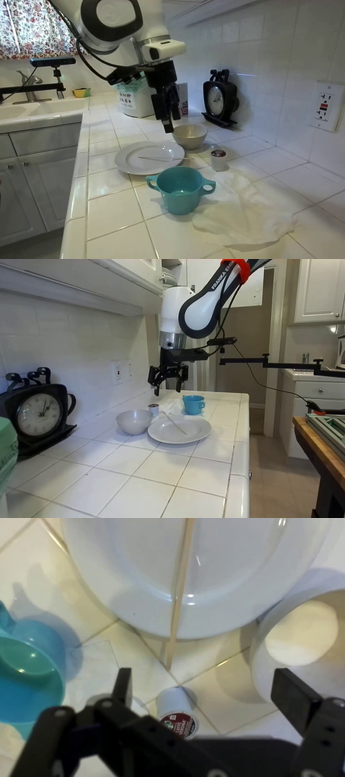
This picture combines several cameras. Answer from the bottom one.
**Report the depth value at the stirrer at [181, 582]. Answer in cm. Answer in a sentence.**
The camera sees the stirrer at [181, 582] at a depth of 24.4 cm.

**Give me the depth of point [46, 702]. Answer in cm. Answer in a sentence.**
The camera is separated from point [46, 702] by 25.3 cm.

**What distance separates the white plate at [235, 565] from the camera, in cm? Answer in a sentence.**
The camera sees the white plate at [235, 565] at a depth of 24.2 cm.

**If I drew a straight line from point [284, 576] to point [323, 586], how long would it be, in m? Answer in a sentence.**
Measured point to point, point [284, 576] and point [323, 586] are 0.055 m apart.

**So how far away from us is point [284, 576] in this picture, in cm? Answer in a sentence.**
The camera is separated from point [284, 576] by 23.9 cm.

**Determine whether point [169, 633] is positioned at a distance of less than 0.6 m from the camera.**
yes

